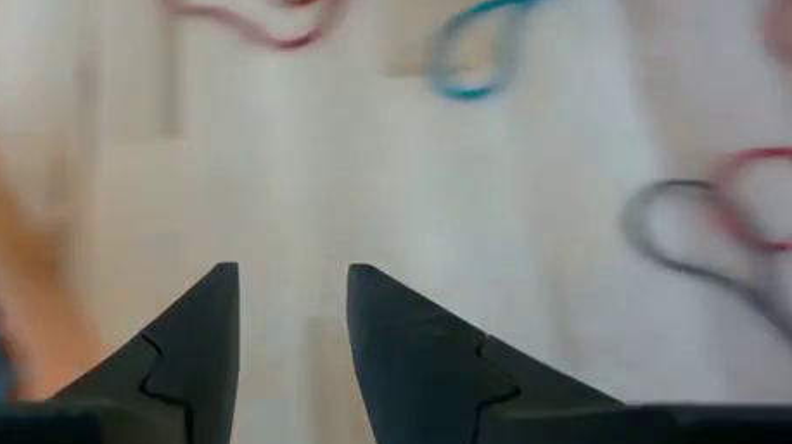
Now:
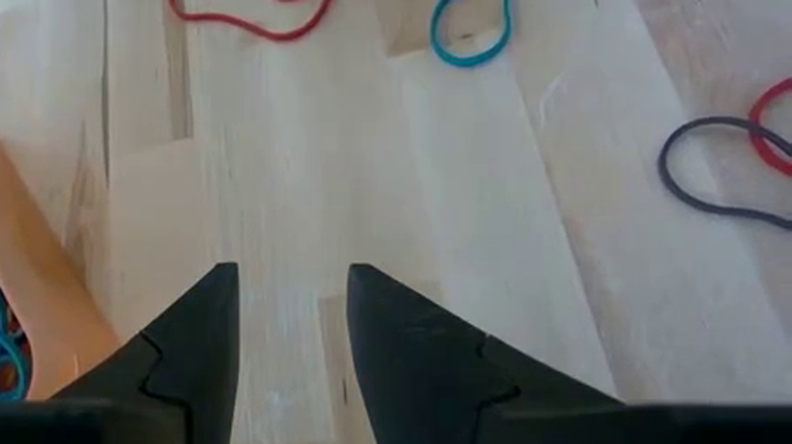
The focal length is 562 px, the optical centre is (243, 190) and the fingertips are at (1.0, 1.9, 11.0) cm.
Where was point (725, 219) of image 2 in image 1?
[688, 278]
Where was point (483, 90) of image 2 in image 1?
[477, 124]
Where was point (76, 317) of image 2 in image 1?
[52, 316]
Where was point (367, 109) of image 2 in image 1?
[362, 129]
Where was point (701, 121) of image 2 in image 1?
[673, 182]
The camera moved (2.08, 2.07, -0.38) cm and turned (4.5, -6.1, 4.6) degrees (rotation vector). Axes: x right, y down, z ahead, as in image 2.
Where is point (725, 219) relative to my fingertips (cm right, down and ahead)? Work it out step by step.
Match in image 1: (688, 278)
Lens distortion: small
Corrected for the turn = (688, 278) rotated by (-4.5, 6.1, -4.6) degrees = (811, 292)
Parallax in x = 811 - 725 = 86 px
Pixels from centre = 811 - 243 = 568 px
Depth = (focal length × move right - pixels from centre × move ahead) / parallax = (562 × 2.08 - 568 × (-0.38)) / 86 = (1168.96 - (-215.84)) / 86 = 1384.8 / 86 = 16.1 cm
Right of the camera ≈ 14.0 cm
Down from the camera ≈ 0.9 cm
Offset = (right, down, depth) - fingertips = (14.0, 0.9, 16.1) - (1.0, 1.9, 11.0) = (13.0, -1.0, 5.1) cm
If I closed now, would that point be between the fingertips? no
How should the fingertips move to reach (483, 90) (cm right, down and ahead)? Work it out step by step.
Match in image 1: (477, 124)
Lens distortion: small
Corrected for the turn = (477, 124) rotated by (-4.5, 6.1, -4.6) degrees = (544, 144)
Parallax in x = 544 - 483 = 61 px
Pixels from centre = 544 - 243 = 301 px
Depth = (focal length × move right - pixels from centre × move ahead) / parallax = (562 × 2.08 - 301 × (-0.38)) / 61 = (1168.96 - (-114.38)) / 61 = 1283.34 / 61 = 21.0 cm
Right of the camera = (x - centre x) × depth / focal length = (483 - 243) × 21.0 / 562 = 9.0 cm
Down from the camera = (y - centre y) × depth / focal length = (90 - 190) × 21.0 / 562 = -3.7 cm
Offset = (right, down, depth) - fingertips = (9.0, -3.7, 21.0) - (1.0, 1.9, 11.0) = (8.0, -5.6, 10.0) cm
If I closed now, would that point be between the fingertips? no
